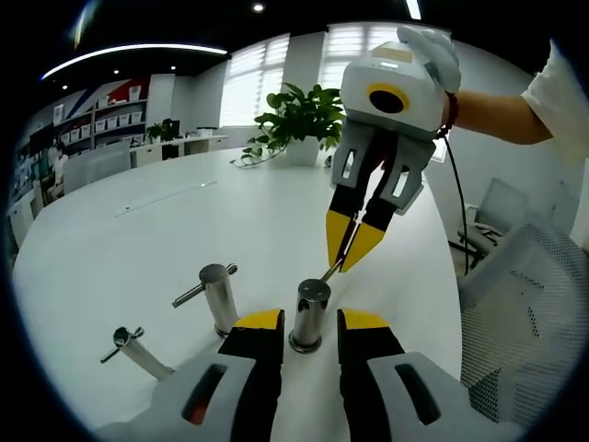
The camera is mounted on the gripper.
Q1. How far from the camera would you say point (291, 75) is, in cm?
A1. Point (291, 75) sits about 232.3 cm away.

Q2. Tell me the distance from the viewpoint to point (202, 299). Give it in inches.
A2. 6.1 in from the camera.

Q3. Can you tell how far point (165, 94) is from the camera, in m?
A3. It's about 3.005 m away.

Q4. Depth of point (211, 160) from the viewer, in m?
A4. I'd say 0.758 m.

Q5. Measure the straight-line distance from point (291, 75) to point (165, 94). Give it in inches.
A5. roughly 138.1 in

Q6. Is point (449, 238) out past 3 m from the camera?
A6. No.

